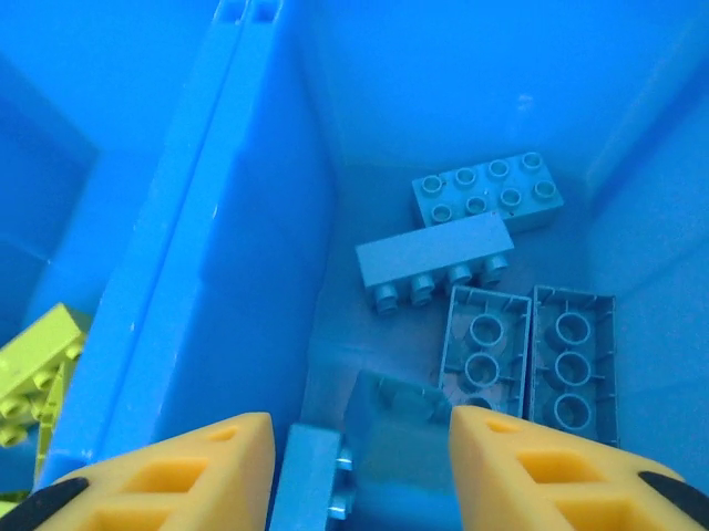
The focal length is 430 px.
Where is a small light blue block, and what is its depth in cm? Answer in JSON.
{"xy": [483, 365], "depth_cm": 17.3}
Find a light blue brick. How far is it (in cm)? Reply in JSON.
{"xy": [316, 495], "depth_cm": 14.6}
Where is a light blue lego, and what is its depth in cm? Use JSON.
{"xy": [404, 266], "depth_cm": 17.7}
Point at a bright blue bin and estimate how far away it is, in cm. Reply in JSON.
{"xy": [321, 104], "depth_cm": 17.8}
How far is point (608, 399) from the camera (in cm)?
16.0
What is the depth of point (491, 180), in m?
0.202
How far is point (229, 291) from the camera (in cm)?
11.2
